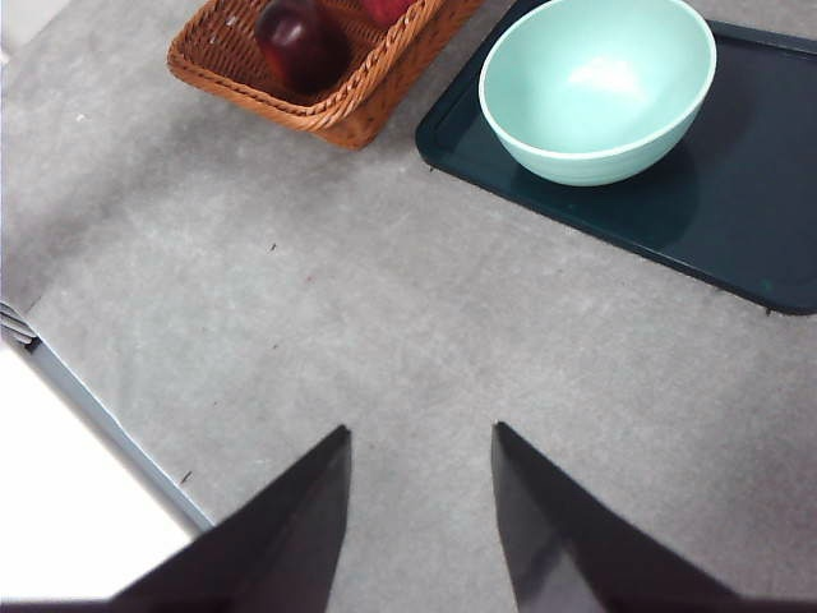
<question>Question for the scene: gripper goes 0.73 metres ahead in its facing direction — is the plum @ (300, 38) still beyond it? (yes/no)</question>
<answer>no</answer>
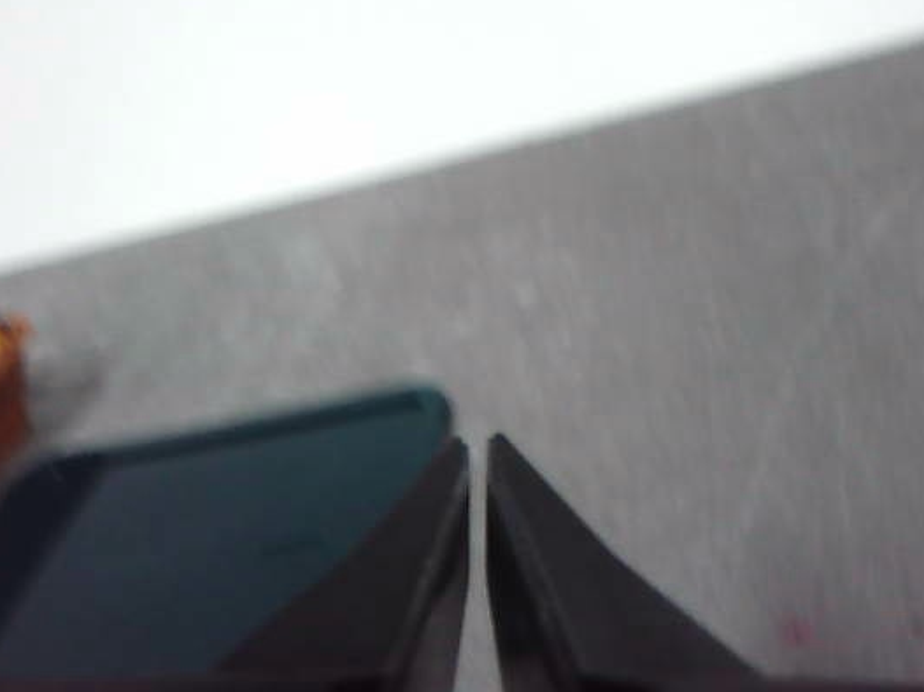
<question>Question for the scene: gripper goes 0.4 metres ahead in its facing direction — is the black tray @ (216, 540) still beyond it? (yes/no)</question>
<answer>no</answer>
